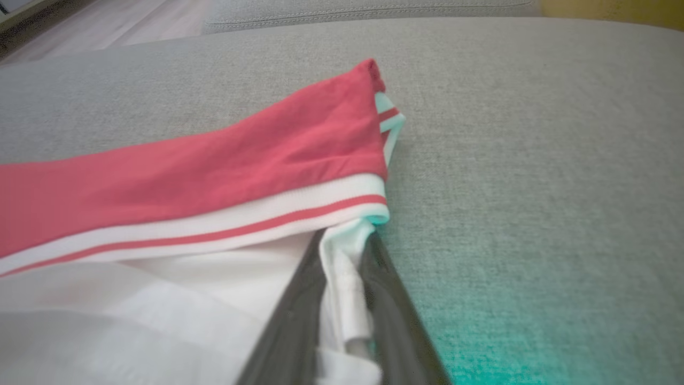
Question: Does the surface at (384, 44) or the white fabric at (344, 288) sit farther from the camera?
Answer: The surface at (384, 44)

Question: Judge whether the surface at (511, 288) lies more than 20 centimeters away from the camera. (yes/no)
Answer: No

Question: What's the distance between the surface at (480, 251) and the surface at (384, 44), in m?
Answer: 0.17 meters

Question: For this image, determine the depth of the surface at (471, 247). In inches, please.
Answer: 4 inches

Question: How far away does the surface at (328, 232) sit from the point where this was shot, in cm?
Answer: 9 centimeters

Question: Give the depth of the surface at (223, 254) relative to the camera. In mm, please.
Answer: 93 millimeters

